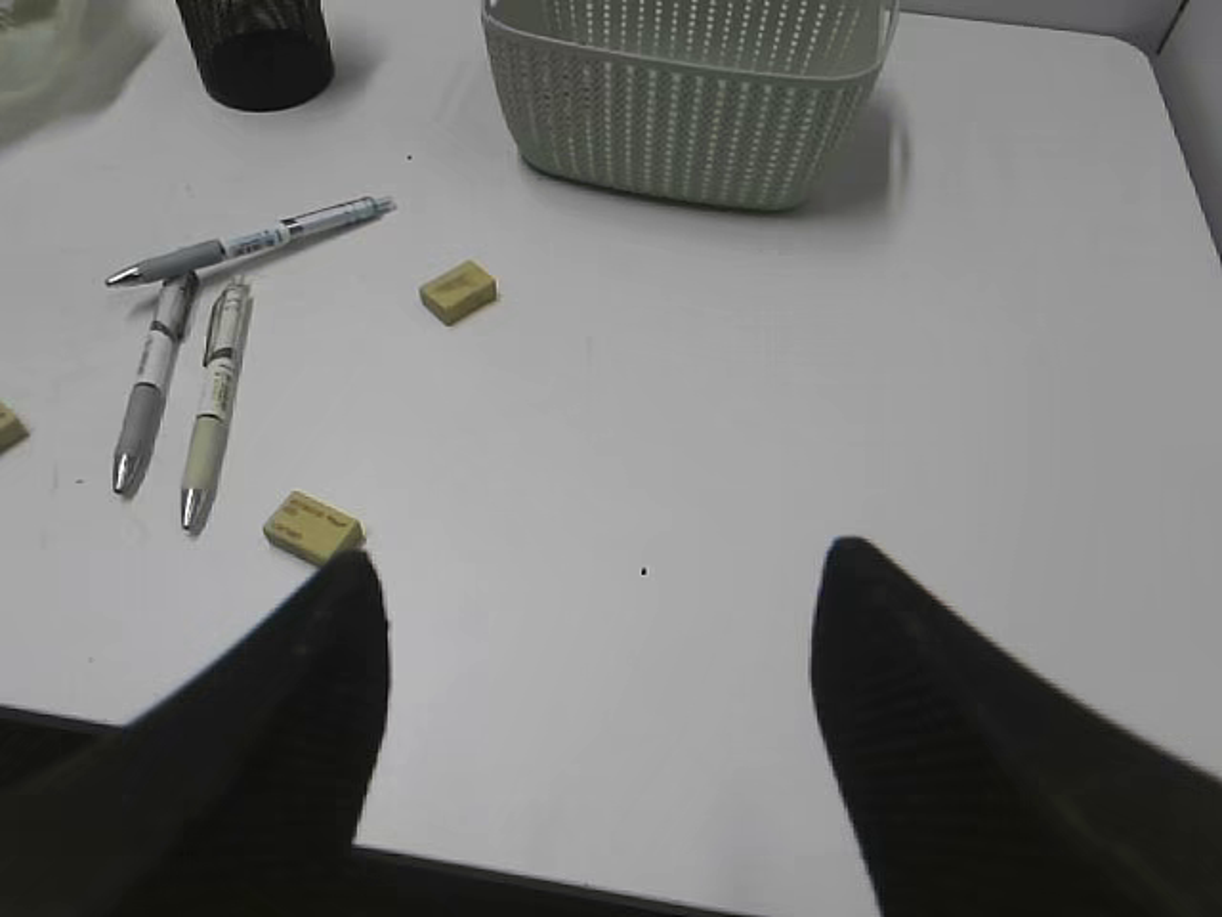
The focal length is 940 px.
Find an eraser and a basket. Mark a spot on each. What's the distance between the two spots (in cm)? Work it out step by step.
Eraser: at (314, 524), depth ≈ 37.0 cm
Basket: at (688, 96), depth ≈ 45.2 cm
Difference across the image ≈ 24.9 cm
Depth difference = 45.2 − 37.0 = 8.2 cm
Total distance = √(difference across the image² + depth difference²) = √(24.9² + 8.2²) = 26.2 cm
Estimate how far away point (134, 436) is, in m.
0.397
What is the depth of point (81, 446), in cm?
40.3
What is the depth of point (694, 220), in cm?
50.9
